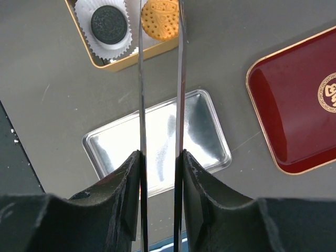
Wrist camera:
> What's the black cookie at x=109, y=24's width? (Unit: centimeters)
5 centimeters
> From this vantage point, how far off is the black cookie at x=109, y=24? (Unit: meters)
0.26 meters
